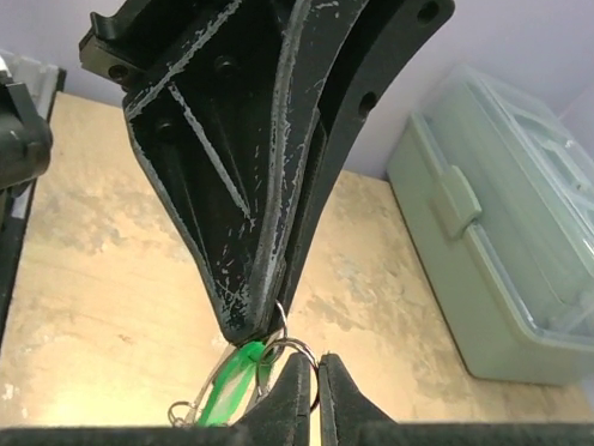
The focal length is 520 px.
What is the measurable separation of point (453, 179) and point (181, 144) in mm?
556

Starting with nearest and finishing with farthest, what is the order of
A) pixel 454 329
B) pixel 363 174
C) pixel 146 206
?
pixel 146 206 < pixel 454 329 < pixel 363 174

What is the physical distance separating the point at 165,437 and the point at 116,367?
43.7cm

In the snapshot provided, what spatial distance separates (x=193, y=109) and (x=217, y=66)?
0.01m

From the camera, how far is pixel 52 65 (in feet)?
2.21

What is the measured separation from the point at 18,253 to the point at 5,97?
15.4cm

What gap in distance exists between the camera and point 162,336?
0.47 metres

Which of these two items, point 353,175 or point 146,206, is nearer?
point 146,206

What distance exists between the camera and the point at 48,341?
0.42m

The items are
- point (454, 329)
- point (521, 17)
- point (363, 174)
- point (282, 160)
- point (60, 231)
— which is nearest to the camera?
point (282, 160)

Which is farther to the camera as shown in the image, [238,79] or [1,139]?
[1,139]

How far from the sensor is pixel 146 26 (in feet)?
0.53

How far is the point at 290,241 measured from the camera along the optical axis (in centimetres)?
15.5

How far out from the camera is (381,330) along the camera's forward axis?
0.60 meters

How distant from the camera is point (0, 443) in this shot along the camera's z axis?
3.4 cm

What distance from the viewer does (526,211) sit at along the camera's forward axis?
58.7 centimetres

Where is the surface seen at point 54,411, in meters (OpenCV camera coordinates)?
(-0.180, 0.141, 0.388)

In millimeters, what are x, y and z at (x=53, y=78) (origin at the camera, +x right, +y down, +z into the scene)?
(-295, -175, 656)

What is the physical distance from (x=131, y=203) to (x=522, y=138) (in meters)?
0.47

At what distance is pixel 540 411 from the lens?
621 mm

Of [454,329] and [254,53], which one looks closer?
[254,53]

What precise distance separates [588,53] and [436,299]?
1.506ft

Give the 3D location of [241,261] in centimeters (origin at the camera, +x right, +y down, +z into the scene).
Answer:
(-1.6, 1.1, 15.0)
